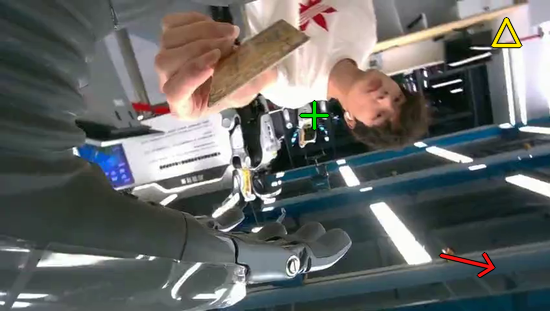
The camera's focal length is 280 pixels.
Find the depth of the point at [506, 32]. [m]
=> 2.36m
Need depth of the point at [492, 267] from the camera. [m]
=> 2.02m
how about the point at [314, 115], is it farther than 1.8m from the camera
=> yes
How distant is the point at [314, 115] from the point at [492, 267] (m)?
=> 2.89m
